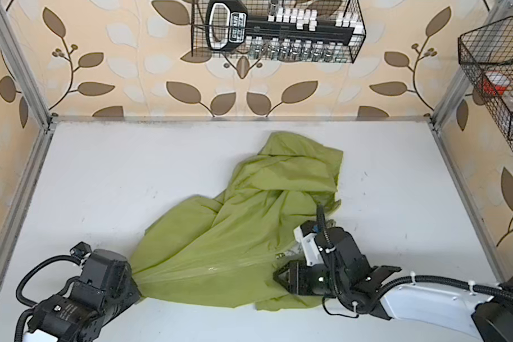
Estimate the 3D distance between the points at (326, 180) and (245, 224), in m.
0.250
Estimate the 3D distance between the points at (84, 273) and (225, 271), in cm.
34.8
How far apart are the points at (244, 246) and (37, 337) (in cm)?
46.5
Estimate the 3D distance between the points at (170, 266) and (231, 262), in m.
0.137
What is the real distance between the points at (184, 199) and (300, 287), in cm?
37.4
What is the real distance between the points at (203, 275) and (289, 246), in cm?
20.9
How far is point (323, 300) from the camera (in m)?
0.797
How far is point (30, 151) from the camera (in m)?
1.222
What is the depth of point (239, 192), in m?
0.998
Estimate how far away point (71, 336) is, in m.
0.541
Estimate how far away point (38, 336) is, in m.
0.541
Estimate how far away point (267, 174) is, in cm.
96.5
